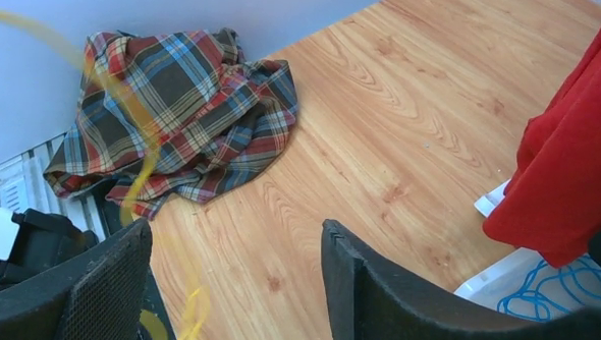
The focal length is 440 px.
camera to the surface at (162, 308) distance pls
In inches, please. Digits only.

18.2

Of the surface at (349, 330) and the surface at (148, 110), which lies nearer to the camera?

surface at (349, 330)

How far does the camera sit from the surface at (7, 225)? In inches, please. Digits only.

13.5

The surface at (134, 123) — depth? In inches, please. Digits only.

20.1

